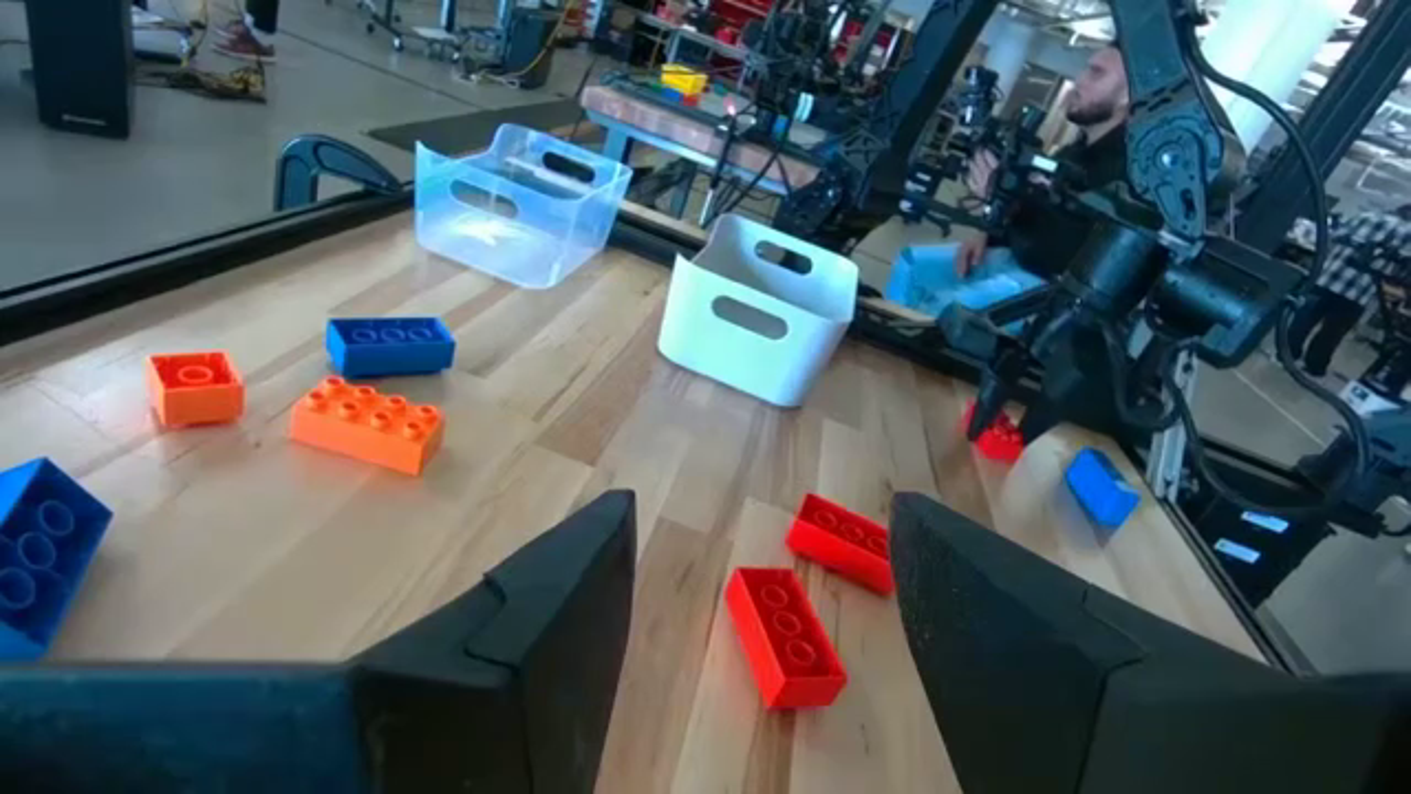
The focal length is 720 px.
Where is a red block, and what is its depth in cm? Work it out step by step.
Pixel: (801, 676)
Edge pixels: (757, 570), (812, 707)
Size in pixels = √((812 − 757)² + (707 − 570)²) = 148 px
Actual size ≈ 6.6 cm
Depth = focal length × actual size / size in pixels = 720 × 6.6 / 148 = 32.1 cm
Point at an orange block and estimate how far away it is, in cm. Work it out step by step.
Pixel: (360, 422)
Edge pixels: (298, 403), (437, 446)
Size in pixels = √((437 − 298)² + (446 − 403)²) = 145 px
Actual size ≈ 6.7 cm
Depth = focal length × actual size / size in pixels = 720 × 6.7 / 145 = 33.3 cm
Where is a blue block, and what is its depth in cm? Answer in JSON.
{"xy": [56, 519], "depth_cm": 24.5}
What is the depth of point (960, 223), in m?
0.67
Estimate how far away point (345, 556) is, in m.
0.30
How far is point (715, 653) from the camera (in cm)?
31.7
